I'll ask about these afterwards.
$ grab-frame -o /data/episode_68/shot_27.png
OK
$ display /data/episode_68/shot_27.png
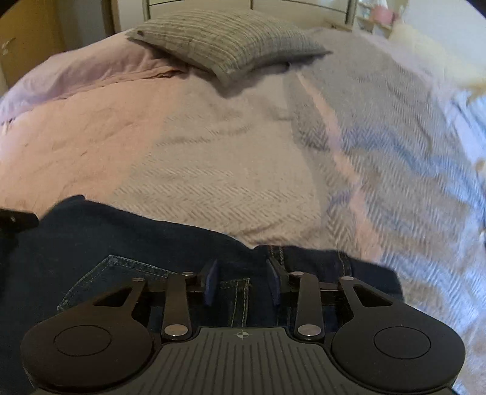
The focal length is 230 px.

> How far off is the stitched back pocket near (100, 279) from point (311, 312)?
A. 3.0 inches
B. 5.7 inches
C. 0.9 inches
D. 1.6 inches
B. 5.7 inches
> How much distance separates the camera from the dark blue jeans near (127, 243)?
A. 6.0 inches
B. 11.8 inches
A. 6.0 inches
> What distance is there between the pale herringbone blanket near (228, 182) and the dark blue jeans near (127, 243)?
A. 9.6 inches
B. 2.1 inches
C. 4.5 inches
C. 4.5 inches
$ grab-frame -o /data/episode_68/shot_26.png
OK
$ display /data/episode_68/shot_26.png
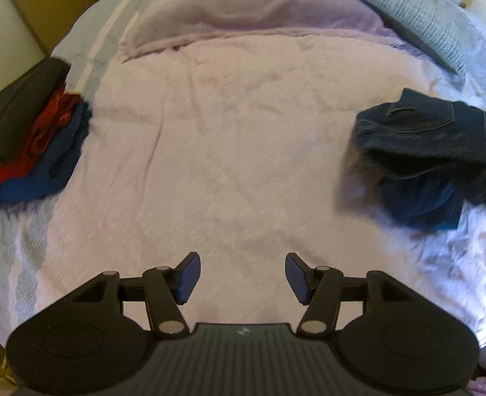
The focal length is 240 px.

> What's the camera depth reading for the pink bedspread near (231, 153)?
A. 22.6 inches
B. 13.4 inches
B. 13.4 inches
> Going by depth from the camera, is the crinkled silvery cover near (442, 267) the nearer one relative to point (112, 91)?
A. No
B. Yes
B. Yes
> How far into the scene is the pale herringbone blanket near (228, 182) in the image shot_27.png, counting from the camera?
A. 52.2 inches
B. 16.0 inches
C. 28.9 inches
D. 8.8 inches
D. 8.8 inches
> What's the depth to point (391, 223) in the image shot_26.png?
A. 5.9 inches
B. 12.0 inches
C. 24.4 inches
B. 12.0 inches
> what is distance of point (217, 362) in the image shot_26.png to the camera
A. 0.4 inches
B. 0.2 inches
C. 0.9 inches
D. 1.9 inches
D. 1.9 inches
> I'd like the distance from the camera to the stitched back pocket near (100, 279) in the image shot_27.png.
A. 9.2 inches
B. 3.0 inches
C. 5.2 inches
C. 5.2 inches
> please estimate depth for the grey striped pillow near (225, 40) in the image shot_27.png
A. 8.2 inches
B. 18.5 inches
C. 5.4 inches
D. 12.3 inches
D. 12.3 inches
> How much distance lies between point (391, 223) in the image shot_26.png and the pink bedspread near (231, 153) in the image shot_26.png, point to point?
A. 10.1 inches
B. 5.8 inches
A. 10.1 inches
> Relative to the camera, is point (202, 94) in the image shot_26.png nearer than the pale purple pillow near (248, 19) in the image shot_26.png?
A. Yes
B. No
A. Yes
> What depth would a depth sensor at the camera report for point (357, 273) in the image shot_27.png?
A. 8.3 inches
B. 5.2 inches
B. 5.2 inches
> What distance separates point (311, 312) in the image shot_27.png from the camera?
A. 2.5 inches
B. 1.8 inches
A. 2.5 inches
